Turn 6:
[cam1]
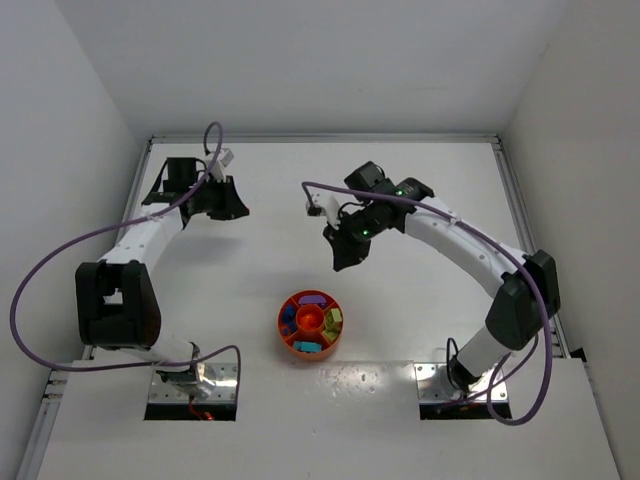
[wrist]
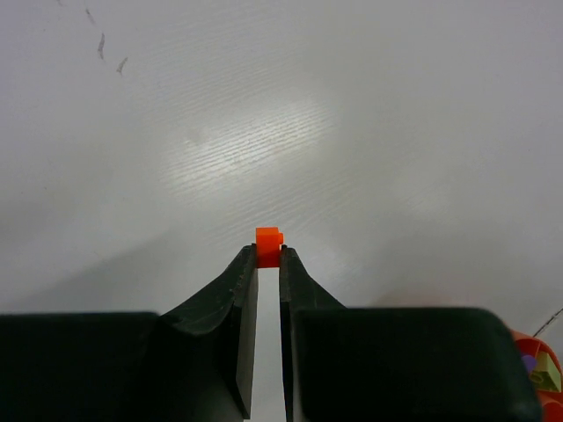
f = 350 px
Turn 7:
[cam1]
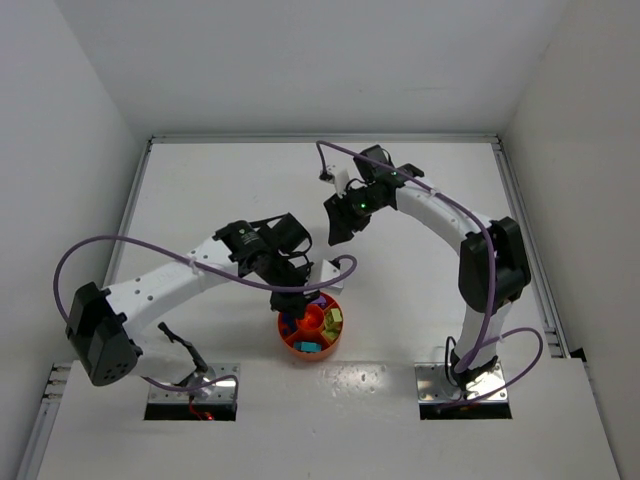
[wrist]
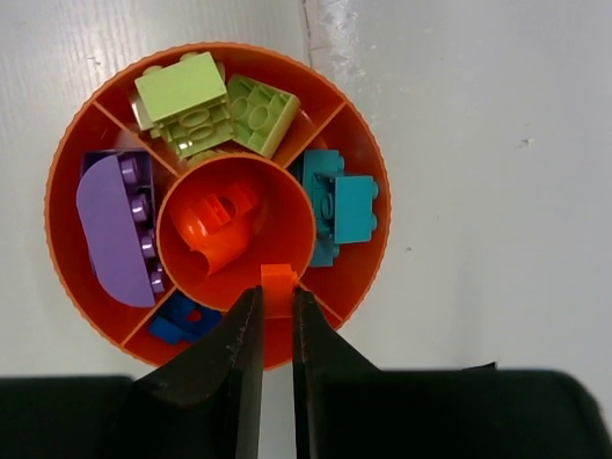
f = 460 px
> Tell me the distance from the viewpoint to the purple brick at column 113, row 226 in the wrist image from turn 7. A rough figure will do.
7 inches
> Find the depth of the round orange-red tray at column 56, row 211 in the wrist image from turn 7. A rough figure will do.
7 inches
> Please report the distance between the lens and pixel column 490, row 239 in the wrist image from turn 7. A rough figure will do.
13 inches
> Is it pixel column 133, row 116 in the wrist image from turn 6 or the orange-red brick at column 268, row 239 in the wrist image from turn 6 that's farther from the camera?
pixel column 133, row 116 in the wrist image from turn 6
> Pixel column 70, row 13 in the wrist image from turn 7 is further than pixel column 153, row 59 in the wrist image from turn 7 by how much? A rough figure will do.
3 inches
